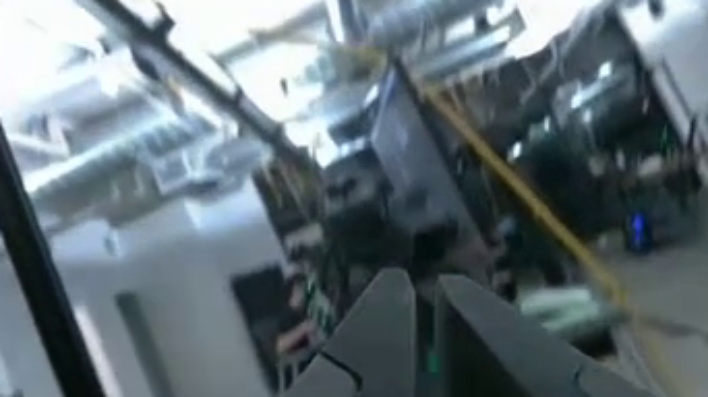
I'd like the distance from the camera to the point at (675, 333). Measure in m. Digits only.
3.96

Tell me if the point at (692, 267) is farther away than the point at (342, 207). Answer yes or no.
Yes

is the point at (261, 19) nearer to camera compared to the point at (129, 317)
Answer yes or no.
Yes

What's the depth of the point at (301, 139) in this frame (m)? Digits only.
4.84

